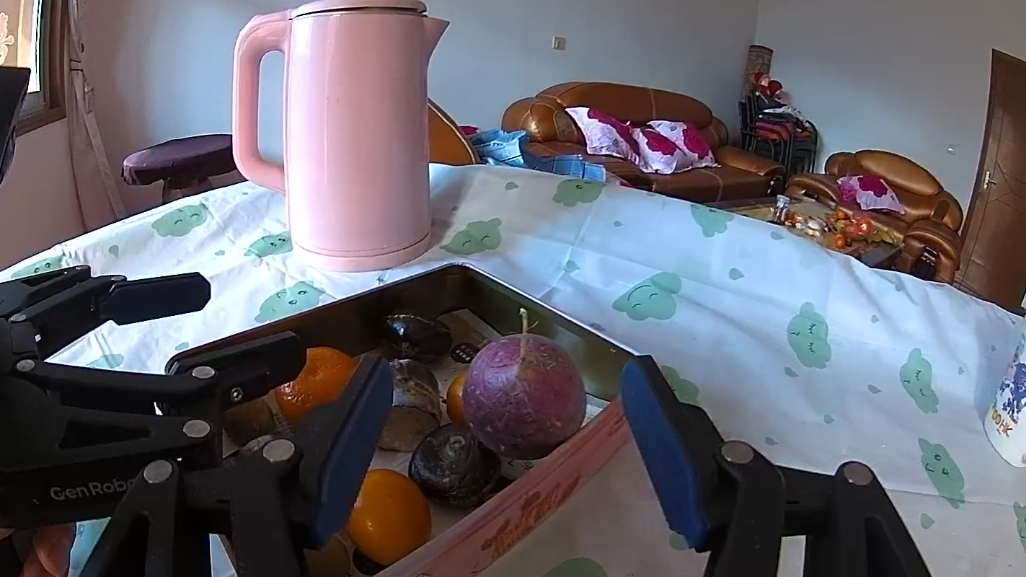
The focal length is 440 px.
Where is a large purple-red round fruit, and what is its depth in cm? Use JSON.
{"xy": [525, 399], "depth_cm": 15.1}
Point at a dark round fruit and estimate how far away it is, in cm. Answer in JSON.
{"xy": [417, 337], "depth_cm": 23.6}
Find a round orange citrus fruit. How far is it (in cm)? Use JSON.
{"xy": [389, 523], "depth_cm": 13.1}
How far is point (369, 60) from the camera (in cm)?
31.2
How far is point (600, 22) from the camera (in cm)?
283.3
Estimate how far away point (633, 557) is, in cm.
14.7
